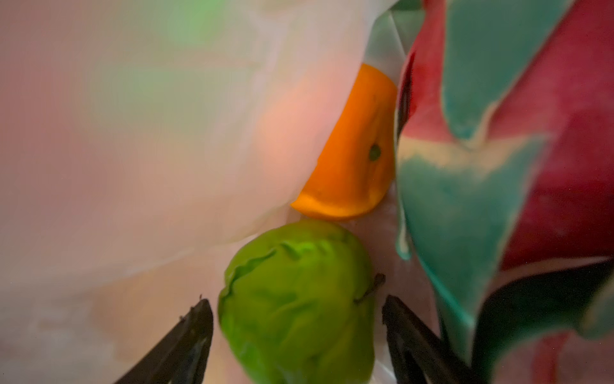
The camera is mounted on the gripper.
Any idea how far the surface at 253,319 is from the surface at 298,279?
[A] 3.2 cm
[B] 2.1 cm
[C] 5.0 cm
B

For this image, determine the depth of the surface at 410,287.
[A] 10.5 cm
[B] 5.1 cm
A

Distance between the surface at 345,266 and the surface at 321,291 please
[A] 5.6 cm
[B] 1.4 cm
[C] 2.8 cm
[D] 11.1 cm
B

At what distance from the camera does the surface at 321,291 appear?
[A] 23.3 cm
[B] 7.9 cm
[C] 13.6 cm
B

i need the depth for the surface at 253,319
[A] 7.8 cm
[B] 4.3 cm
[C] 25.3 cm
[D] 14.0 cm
A

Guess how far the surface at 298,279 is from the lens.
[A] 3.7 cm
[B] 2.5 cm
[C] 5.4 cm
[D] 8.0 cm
D

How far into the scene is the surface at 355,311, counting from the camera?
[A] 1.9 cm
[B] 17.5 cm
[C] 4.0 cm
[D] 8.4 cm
D

